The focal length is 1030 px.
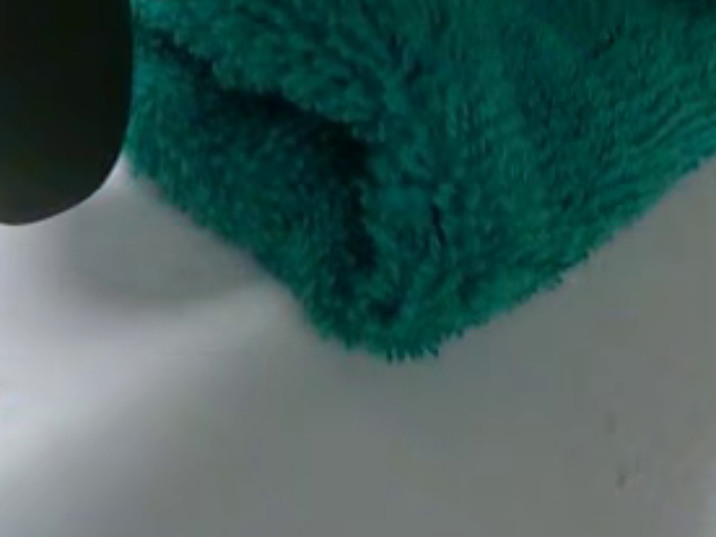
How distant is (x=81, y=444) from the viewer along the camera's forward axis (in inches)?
4.42

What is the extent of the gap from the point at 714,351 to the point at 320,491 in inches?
2.42

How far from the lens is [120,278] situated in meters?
0.127

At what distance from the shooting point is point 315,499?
0.114 m

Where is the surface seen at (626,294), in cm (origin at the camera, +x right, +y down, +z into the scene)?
(3.8, 0.4, 14.5)

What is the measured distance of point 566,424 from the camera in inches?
5.01

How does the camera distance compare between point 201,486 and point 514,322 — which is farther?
point 514,322

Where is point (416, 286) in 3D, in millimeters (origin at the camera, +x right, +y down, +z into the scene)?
(7, 2, 127)

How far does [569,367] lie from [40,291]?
0.066m

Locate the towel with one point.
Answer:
(418, 97)

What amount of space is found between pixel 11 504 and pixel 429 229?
0.054 metres

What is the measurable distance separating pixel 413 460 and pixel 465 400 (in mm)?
11

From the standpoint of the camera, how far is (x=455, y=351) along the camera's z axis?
0.429ft

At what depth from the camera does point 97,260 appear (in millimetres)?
128

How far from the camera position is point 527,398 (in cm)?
12.9

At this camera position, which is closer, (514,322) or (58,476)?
(58,476)

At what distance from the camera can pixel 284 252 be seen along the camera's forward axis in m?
0.130

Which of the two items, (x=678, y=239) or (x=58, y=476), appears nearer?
(x=58, y=476)
